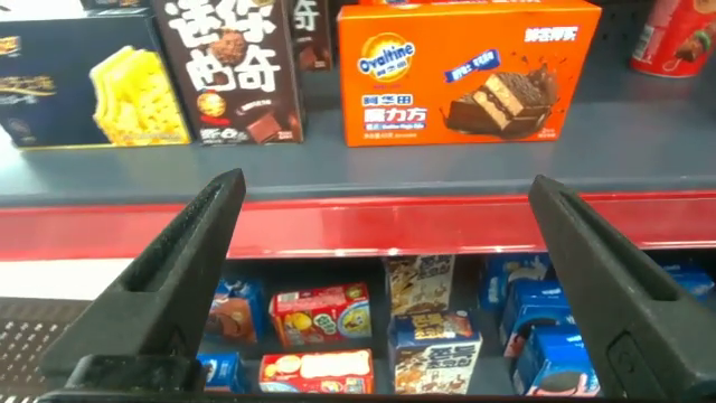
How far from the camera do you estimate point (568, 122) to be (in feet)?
1.09

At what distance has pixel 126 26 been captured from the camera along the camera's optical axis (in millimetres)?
263

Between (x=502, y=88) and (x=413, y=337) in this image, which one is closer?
(x=502, y=88)

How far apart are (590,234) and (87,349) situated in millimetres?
114

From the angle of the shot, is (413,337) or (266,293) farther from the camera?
(266,293)

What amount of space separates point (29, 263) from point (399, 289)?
1.541 ft

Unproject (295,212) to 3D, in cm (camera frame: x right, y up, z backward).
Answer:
(-4.4, -0.4, -26.1)

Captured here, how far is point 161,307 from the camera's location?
7.4 centimetres

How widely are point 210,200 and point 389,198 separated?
0.548 feet

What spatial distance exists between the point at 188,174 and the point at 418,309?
46.7cm

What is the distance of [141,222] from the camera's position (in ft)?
0.89

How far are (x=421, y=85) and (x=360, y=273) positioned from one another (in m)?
0.45

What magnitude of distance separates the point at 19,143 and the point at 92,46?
5.36 inches

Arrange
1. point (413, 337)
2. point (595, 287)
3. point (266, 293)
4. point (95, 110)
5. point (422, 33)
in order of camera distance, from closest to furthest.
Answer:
point (595, 287), point (422, 33), point (95, 110), point (413, 337), point (266, 293)

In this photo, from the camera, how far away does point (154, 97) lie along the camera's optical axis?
0.977 ft

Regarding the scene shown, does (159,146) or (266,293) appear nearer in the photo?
(159,146)

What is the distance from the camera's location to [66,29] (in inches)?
10.47

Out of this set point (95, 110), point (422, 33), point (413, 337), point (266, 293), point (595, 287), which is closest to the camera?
point (595, 287)

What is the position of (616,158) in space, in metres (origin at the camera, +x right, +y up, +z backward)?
(0.201, 0.038, -0.287)

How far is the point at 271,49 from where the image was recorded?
0.873ft

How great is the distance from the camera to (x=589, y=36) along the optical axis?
0.834 ft

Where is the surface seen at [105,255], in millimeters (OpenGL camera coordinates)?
(-194, -38, -281)

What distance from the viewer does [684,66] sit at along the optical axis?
0.40m
